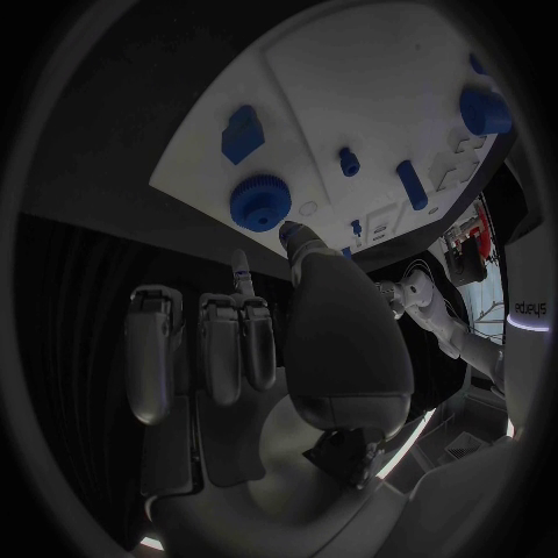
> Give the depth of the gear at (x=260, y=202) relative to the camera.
13.0 centimetres
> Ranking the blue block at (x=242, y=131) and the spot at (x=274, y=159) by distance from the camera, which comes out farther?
the spot at (x=274, y=159)
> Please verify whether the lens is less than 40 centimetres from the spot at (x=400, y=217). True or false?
true
